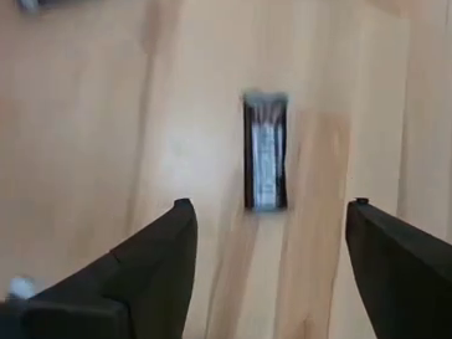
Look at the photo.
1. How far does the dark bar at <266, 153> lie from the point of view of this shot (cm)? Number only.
26.3
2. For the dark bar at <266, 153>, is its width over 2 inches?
no
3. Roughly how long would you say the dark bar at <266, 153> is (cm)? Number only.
7.9
